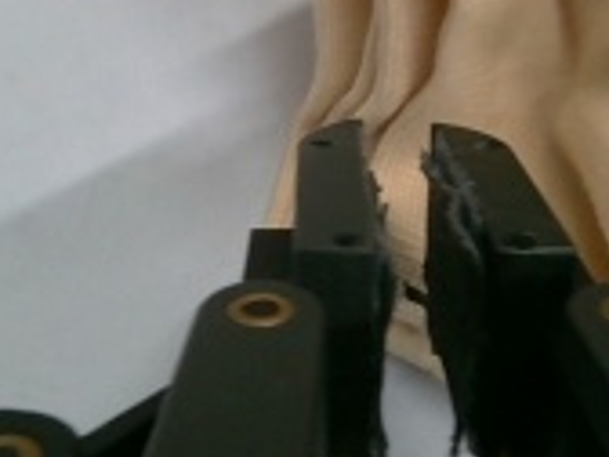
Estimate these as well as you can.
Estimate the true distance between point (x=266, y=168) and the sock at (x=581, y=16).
5.3 centimetres
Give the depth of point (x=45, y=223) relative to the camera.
11.0 centimetres
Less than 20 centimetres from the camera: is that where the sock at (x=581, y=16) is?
yes
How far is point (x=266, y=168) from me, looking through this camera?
12.7 centimetres
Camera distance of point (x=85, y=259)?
11.1 centimetres
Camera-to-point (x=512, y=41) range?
10.0 centimetres
